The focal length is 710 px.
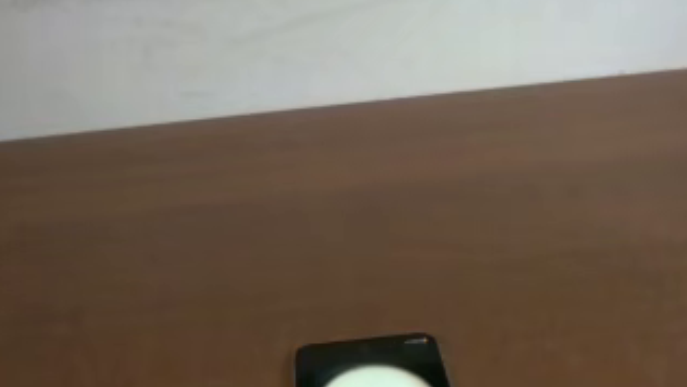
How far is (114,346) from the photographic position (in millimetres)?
377

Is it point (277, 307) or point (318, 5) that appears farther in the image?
point (318, 5)

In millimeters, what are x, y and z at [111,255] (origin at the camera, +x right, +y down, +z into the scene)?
(-150, 40, 453)

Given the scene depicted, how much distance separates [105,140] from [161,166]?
8.3 centimetres

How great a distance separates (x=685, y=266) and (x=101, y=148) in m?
0.451

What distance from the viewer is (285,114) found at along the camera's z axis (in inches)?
24.75

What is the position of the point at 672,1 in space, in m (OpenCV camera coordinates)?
(0.289, -0.169, 0.627)

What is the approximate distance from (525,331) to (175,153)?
1.087ft

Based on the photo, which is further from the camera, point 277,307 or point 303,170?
point 303,170

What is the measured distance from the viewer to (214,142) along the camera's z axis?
1.934 ft

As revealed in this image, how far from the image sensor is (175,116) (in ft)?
2.056

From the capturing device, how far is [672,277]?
1.294 ft

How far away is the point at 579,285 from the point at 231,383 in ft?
0.645

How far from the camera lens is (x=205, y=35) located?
59.5 centimetres

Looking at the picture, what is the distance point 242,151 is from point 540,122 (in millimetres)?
243

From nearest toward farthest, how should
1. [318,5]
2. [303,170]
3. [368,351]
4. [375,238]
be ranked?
[368,351]
[375,238]
[303,170]
[318,5]

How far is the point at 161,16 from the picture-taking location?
58.2 cm

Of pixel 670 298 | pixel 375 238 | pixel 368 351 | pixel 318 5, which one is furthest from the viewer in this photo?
pixel 318 5

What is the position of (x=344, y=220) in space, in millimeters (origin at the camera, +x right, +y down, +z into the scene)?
(0, 18, 470)

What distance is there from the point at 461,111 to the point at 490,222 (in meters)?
0.176

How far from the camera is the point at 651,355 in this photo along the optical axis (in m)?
0.344

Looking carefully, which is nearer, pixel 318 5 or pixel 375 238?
pixel 375 238

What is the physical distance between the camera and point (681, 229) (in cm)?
43.6
